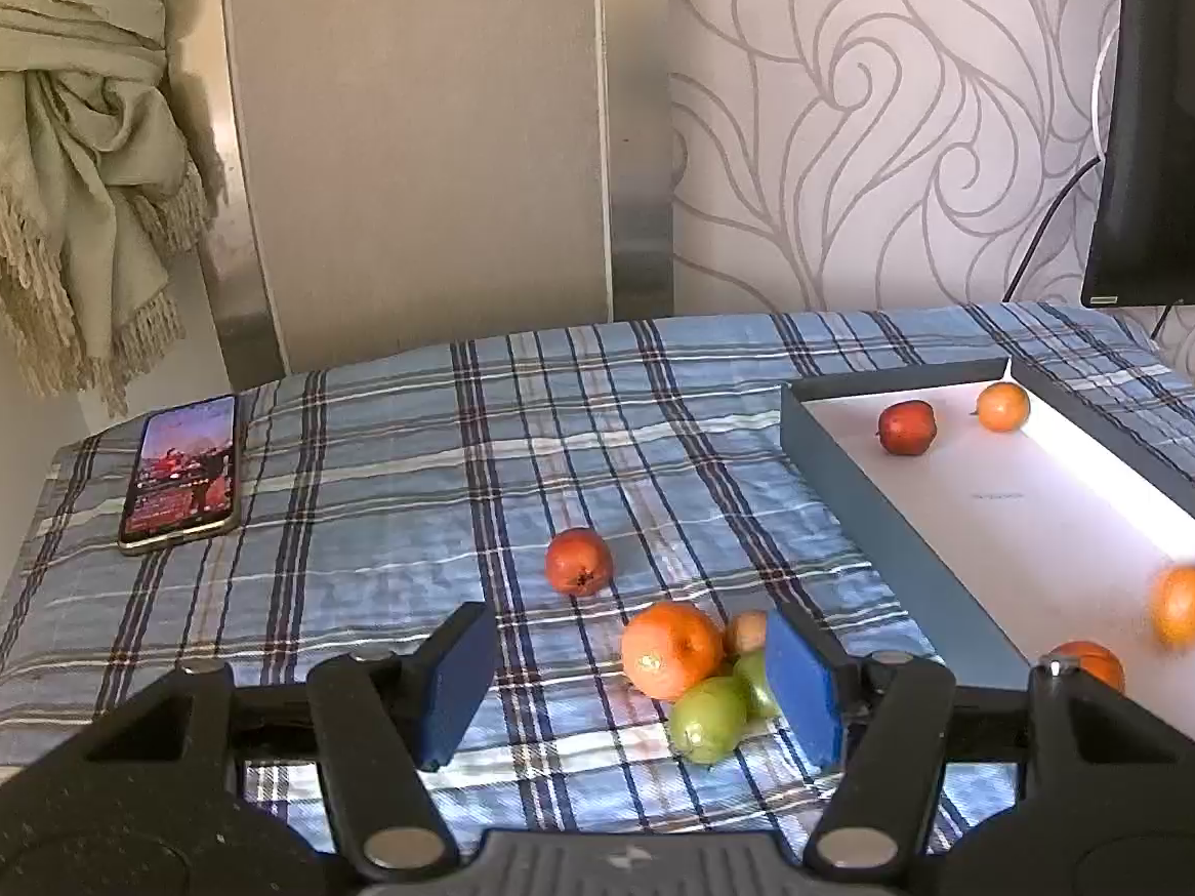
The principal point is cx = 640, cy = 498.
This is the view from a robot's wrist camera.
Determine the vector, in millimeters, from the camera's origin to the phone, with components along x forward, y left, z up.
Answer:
(427, 285, -18)
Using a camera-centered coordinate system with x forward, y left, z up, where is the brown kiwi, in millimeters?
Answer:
(300, -46, -75)
